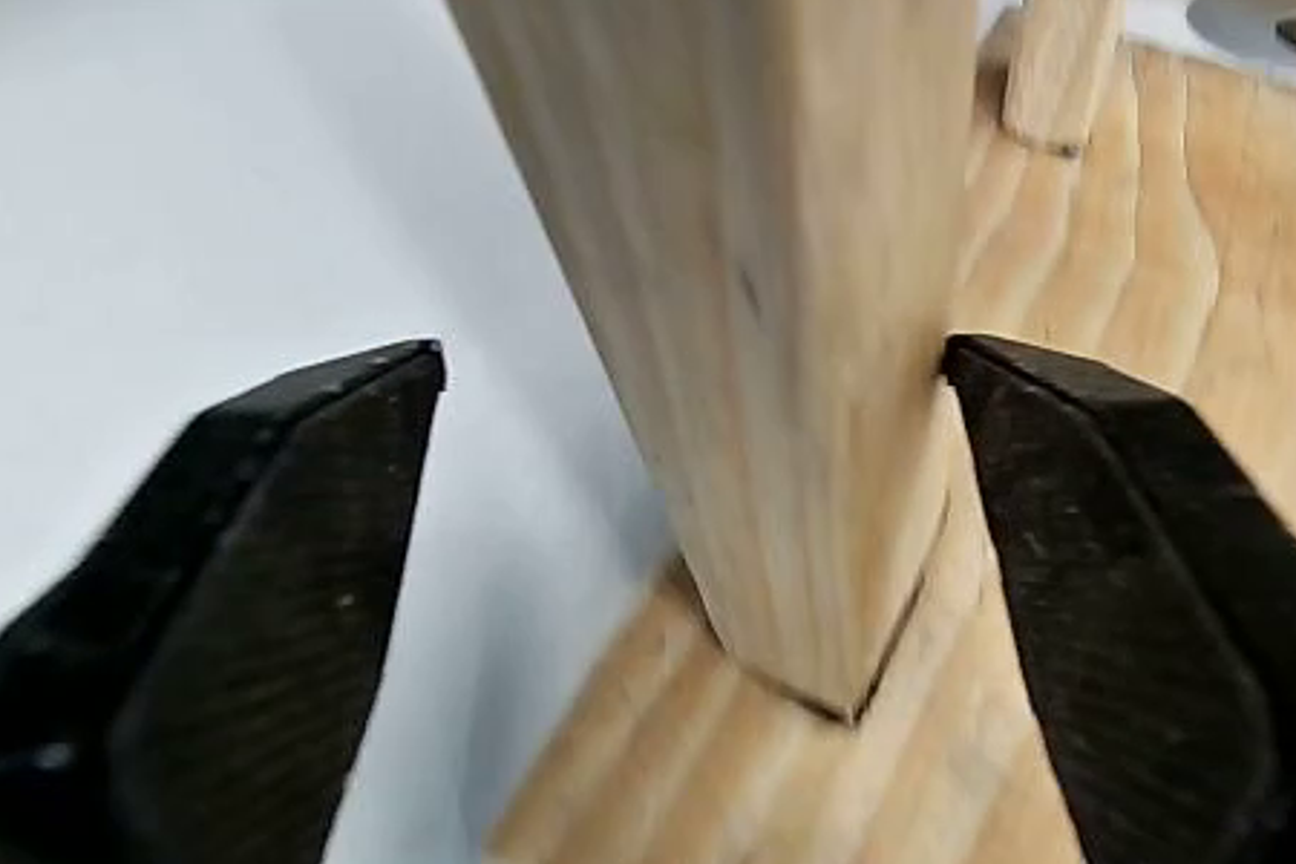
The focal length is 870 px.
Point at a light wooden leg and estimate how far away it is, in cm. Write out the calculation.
Position in the image: (1058, 67)
Opposite edges: (1021, 41), (1114, 59)
Apparent span = sqrt((1114 - 1021)^2 + (59 - 41)^2) = 95 px
Actual span: about 2.2 cm
Depth = focal length * actual span / apparent span = 870 * 2.2 / 95 = 20.1 cm
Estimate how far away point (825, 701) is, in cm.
12.2
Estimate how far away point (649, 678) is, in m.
0.13
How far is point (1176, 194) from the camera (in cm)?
20.3
